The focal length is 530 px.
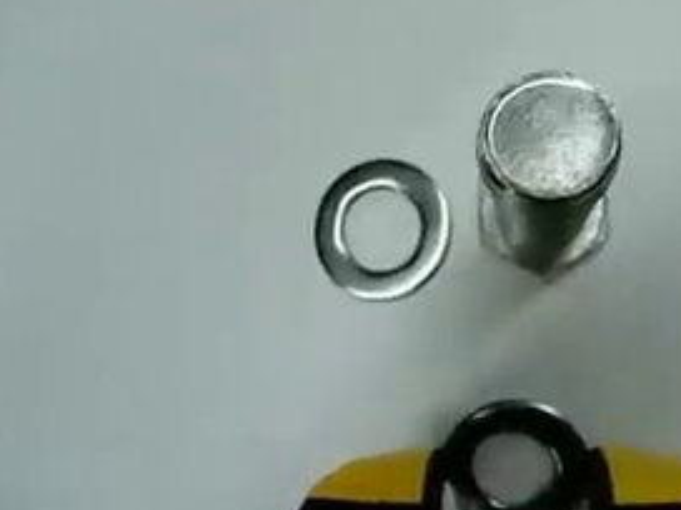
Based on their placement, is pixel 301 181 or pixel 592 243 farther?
pixel 301 181

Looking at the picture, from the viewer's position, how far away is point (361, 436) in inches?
5.33

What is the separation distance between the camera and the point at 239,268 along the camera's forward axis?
15.1 cm

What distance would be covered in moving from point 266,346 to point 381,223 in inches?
1.86

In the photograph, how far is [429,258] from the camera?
132 mm

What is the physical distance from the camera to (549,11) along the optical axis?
12.6cm

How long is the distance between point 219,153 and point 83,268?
69 millimetres

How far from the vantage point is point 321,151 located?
0.145 m

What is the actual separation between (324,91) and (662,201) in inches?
3.82

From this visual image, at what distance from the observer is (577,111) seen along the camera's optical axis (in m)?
0.060

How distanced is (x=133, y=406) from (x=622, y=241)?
0.514 ft

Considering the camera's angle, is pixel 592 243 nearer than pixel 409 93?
Yes

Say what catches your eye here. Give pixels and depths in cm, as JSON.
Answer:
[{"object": "dark washer", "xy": [517, 466], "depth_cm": 12.1}, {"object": "upright threaded stud", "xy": [547, 163], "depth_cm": 6.2}, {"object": "silver washer", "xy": [384, 228], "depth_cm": 13.7}]

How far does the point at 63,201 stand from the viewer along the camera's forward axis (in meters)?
0.183

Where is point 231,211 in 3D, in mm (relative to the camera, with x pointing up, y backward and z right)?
(12, -154, -32)

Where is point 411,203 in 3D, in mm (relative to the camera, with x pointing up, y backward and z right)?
(13, -135, 18)

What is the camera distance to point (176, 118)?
165mm

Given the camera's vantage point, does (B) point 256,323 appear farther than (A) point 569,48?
Yes
